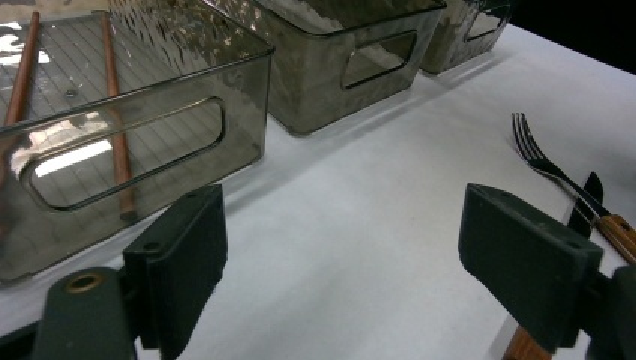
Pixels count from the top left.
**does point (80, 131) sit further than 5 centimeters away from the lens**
yep

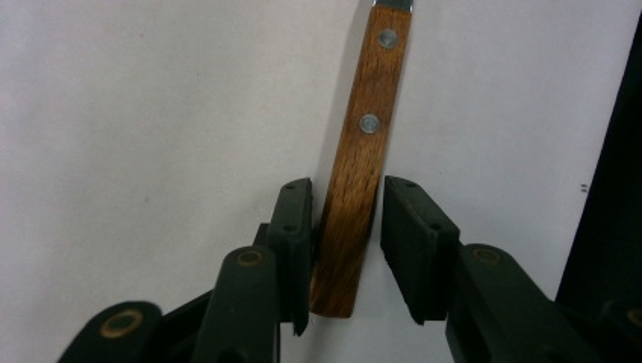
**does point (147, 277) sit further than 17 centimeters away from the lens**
nope

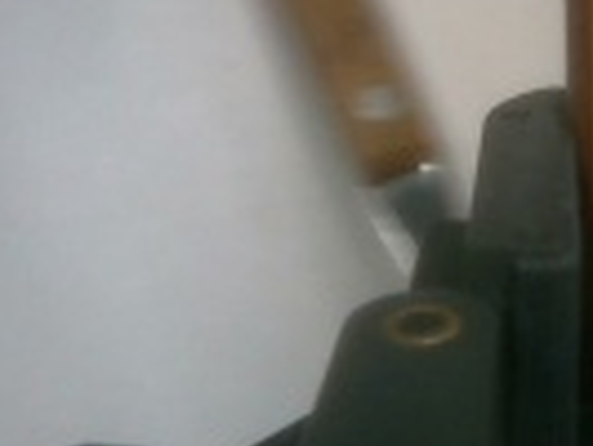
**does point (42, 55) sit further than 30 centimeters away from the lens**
nope

